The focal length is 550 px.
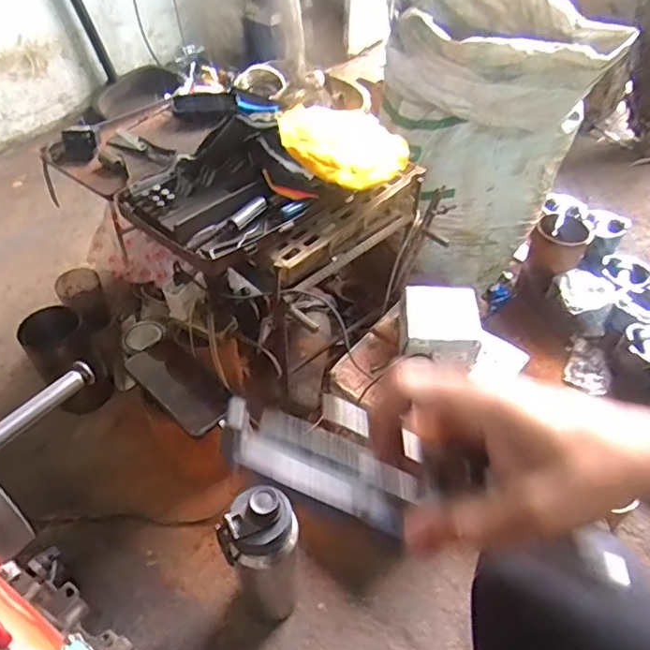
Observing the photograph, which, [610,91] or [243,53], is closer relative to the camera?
[610,91]

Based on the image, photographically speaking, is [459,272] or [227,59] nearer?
[459,272]

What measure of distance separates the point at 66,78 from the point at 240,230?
3.867ft

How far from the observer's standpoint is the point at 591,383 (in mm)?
986

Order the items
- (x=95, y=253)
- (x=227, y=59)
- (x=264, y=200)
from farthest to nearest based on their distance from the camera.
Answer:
1. (x=227, y=59)
2. (x=95, y=253)
3. (x=264, y=200)

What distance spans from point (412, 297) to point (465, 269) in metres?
0.346

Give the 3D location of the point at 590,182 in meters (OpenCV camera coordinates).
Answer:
(0.739, -0.398, 1.511)

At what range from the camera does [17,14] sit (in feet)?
4.460

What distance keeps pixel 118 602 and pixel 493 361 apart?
24.29 inches

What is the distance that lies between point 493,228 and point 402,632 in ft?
2.372

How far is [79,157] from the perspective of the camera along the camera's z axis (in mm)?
814

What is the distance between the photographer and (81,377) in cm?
40.3

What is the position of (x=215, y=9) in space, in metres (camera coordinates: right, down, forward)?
(-0.348, -1.005, 1.727)

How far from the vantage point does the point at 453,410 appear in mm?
256

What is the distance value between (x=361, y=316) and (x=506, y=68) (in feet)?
1.618

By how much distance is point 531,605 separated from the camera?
1.244 ft

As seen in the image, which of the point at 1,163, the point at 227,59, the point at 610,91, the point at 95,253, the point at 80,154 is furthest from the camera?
the point at 227,59

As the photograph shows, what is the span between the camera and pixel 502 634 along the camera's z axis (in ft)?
1.310

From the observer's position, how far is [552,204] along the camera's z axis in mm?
1271

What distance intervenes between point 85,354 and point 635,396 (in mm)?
946

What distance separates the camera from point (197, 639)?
713mm

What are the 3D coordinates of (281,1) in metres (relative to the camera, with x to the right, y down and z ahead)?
(-0.070, -0.524, 0.876)

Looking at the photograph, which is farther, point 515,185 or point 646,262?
point 646,262
